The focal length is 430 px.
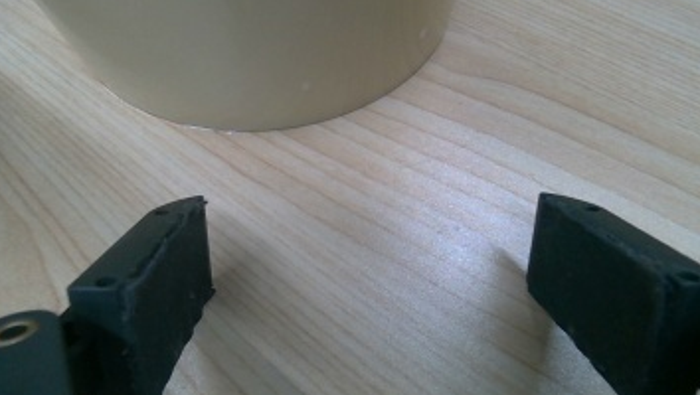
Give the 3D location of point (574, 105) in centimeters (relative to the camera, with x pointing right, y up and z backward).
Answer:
(6.7, 2.7, -13.0)

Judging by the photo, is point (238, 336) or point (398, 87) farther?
point (398, 87)

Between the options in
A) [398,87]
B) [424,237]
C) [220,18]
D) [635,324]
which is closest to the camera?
[635,324]

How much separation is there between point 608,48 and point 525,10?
1.16 inches

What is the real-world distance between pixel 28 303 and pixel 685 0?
22.1 centimetres

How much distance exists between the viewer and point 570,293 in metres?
0.08

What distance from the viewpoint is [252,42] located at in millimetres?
94

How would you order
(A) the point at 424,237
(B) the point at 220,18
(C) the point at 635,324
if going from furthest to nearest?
(A) the point at 424,237, (B) the point at 220,18, (C) the point at 635,324

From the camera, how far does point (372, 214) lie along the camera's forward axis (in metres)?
0.11

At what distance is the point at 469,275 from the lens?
0.10 metres

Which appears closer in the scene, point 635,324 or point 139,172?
point 635,324

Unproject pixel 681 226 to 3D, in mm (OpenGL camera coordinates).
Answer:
(84, -7, -112)

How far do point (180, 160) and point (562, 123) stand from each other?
0.359 ft

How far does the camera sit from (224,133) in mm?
122

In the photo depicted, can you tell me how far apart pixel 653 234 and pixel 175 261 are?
112 mm

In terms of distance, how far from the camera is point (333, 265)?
0.10 metres

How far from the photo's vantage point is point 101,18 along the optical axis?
9.2 cm

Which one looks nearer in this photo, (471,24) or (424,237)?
(424,237)

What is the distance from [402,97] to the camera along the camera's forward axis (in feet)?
0.42

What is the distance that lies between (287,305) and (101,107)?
0.08m

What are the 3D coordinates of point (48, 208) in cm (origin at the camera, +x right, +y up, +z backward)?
(-7.9, -0.3, -10.9)

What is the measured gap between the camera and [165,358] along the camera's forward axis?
0.06m
